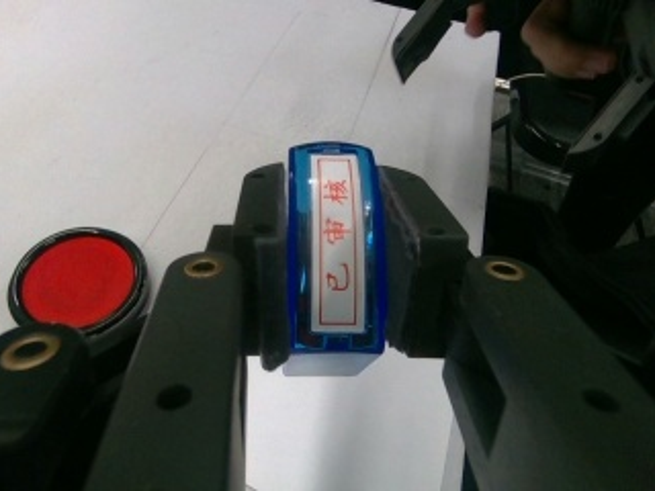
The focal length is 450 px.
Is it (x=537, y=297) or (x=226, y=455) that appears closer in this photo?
(x=226, y=455)

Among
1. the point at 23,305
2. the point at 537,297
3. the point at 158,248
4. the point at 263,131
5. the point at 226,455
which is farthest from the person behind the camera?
the point at 263,131

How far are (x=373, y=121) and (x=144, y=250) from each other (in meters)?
0.203

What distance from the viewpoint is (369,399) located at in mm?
228

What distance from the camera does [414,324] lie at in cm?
9.2

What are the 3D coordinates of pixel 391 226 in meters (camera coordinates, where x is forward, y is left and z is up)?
(0.098, -0.014, 0.004)

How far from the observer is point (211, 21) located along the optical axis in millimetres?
403

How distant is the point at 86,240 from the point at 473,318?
22.7 cm

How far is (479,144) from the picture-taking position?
0.361 metres

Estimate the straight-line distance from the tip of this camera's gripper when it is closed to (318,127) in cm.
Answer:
24.9

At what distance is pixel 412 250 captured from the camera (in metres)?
0.088

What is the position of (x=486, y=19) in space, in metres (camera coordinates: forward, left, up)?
(0.245, -0.085, 0.123)

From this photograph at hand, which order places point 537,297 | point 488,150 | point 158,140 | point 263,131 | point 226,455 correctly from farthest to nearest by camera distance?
point 488,150
point 263,131
point 158,140
point 537,297
point 226,455

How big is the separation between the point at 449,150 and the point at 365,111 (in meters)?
0.073

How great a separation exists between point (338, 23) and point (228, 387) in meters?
0.446

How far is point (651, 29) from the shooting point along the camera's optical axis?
183 mm

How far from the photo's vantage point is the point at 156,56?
0.362 m

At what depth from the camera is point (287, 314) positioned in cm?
9.1

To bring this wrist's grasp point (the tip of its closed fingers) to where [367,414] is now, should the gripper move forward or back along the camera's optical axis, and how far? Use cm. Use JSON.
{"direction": "forward", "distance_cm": 11.6}

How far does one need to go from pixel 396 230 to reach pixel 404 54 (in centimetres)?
16.0

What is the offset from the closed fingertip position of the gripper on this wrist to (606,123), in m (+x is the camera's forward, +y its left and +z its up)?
(0.077, -0.114, 0.044)

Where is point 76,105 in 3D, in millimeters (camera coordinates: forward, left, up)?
(315, 185, 104)

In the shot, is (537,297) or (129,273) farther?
(129,273)

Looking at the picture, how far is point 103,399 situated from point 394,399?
0.187 meters

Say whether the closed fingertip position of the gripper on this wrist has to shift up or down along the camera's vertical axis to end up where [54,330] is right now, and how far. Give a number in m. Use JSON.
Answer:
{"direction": "down", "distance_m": 0.017}

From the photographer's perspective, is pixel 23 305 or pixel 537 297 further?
pixel 23 305

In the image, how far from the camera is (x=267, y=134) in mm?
328
